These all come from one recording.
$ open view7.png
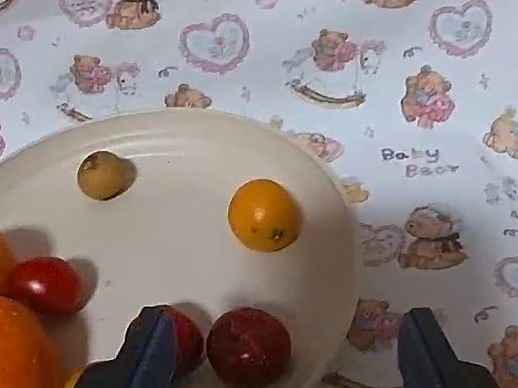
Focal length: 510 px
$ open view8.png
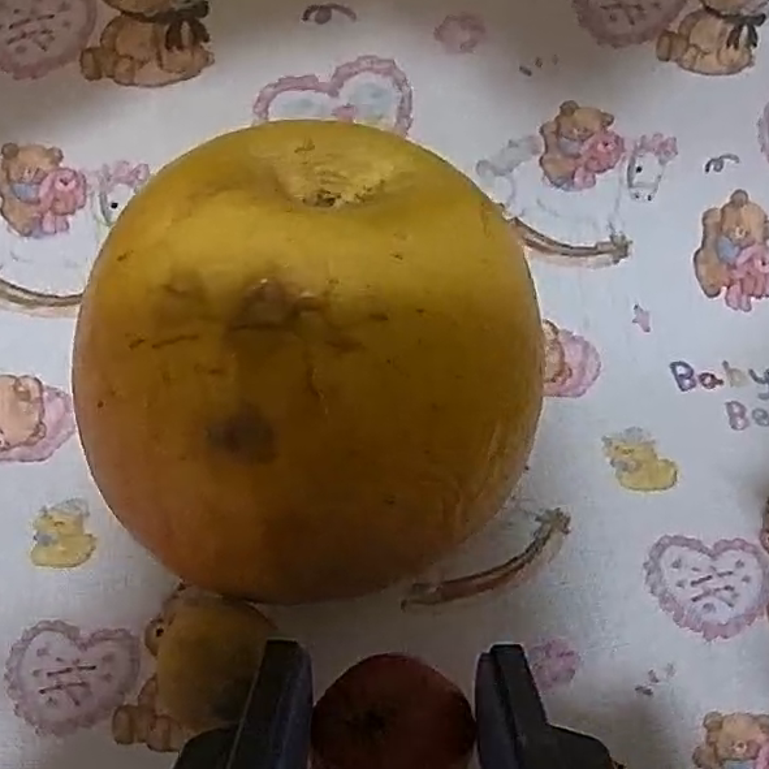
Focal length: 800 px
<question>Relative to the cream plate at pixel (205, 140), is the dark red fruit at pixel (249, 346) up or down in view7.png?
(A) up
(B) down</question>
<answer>(B) down</answer>
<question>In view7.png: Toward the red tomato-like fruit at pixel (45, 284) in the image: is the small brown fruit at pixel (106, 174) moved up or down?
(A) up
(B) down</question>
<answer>(B) down</answer>
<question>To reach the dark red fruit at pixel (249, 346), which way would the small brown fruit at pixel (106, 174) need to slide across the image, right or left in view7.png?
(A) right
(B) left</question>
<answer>(A) right</answer>
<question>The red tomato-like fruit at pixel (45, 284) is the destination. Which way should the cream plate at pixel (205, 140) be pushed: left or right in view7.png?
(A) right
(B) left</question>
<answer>(B) left</answer>
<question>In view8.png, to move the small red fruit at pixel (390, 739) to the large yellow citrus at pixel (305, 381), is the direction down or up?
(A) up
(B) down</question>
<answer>(A) up</answer>
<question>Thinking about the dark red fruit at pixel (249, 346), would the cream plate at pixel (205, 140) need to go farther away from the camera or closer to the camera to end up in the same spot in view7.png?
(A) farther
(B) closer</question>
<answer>(B) closer</answer>
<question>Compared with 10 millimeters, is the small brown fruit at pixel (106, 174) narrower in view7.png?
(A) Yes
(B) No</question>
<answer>(B) No</answer>
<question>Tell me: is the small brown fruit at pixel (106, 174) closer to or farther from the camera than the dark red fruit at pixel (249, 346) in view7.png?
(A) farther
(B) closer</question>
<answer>(A) farther</answer>
